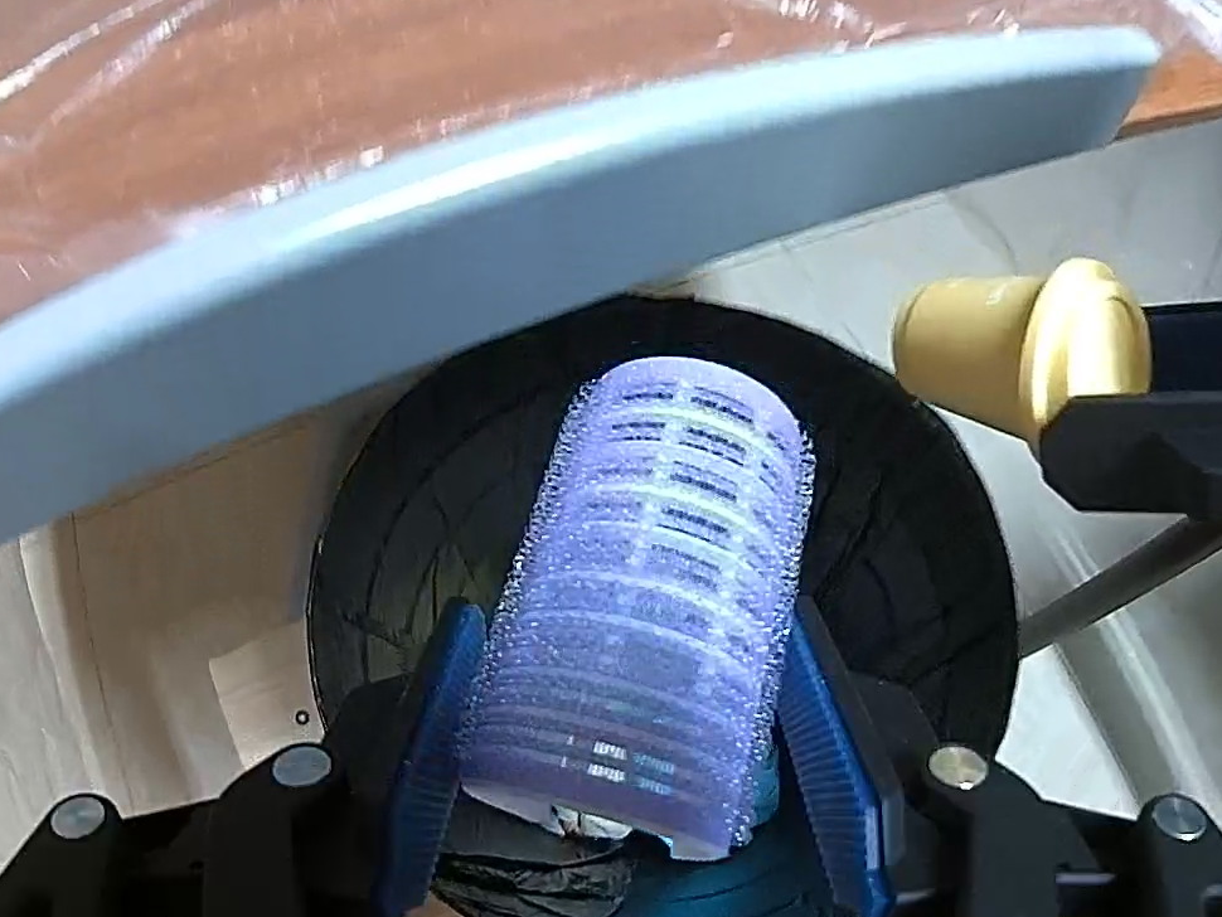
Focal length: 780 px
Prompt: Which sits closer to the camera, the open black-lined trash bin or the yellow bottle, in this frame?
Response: yellow bottle

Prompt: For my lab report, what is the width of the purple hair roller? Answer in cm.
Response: 4.0

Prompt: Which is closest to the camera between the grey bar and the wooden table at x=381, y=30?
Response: grey bar

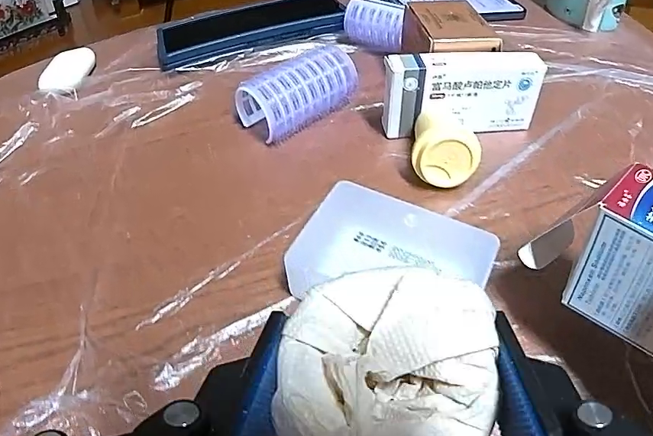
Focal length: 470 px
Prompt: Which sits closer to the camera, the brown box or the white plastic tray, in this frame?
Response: white plastic tray

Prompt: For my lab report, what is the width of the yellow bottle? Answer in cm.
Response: 3.6

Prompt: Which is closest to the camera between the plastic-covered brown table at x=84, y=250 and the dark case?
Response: plastic-covered brown table

